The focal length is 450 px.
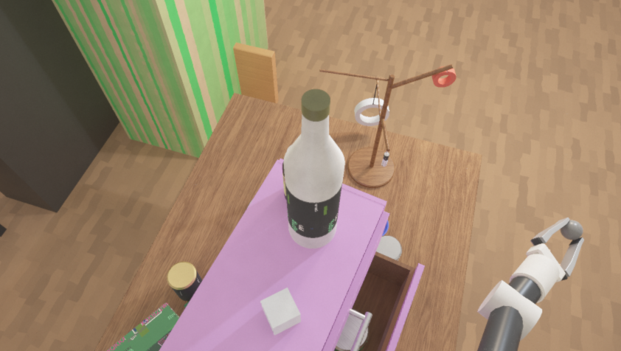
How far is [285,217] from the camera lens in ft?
2.37

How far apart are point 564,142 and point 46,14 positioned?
243.6 cm

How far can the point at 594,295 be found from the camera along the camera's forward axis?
6.192ft

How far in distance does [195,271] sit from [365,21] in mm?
2138

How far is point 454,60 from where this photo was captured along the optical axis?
2.61m

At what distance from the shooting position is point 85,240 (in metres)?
2.00

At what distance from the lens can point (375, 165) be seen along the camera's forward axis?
4.672ft

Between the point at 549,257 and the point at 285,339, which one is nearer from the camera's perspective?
the point at 285,339

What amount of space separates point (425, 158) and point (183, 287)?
842 millimetres

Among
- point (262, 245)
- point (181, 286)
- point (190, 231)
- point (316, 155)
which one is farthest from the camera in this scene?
point (190, 231)

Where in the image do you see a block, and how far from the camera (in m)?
[281, 311], 0.603 m

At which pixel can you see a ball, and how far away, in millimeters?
(571, 230), 949 millimeters

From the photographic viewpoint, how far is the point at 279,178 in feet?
2.50

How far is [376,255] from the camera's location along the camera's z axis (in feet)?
2.86

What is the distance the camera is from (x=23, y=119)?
5.703 ft

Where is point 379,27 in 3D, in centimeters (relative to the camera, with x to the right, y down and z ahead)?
(42.5, -91.2, 276.0)

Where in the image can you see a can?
[184,279]

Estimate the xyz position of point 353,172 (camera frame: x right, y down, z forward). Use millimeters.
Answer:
(136, -8, 1409)

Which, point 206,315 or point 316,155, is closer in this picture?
point 316,155

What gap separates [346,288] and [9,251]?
1.90 meters
